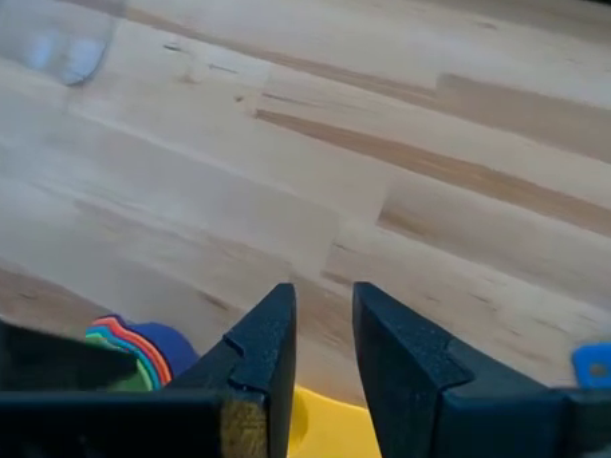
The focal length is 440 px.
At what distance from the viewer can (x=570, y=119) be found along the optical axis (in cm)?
28.5

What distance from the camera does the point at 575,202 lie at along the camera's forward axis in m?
0.281

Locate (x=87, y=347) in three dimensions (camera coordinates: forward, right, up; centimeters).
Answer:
(20.0, -10.3, -5.6)

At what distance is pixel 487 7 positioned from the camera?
0.978 ft

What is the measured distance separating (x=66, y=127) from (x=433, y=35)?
0.977 feet

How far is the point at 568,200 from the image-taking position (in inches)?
11.10

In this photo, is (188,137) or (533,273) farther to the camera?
(188,137)

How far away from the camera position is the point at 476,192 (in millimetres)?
292

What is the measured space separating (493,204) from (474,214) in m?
0.014

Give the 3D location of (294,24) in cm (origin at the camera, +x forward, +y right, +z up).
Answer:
(32.3, -0.9, 15.3)

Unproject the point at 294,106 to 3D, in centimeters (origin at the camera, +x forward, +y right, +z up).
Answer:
(31.9, -0.9, 9.0)

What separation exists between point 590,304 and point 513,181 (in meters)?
0.089

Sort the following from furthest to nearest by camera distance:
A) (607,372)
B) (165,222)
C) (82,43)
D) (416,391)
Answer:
1. (82,43)
2. (165,222)
3. (607,372)
4. (416,391)

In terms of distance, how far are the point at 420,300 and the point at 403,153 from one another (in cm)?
10.1

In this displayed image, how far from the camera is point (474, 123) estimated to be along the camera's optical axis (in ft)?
0.968

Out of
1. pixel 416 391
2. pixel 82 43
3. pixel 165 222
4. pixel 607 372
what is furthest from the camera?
pixel 82 43

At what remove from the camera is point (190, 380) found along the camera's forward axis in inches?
2.34

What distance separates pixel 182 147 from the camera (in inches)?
13.09

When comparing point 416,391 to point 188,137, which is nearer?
point 416,391

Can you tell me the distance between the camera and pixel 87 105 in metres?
0.350

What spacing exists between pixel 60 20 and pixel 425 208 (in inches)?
13.45

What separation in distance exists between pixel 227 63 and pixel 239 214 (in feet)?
0.387
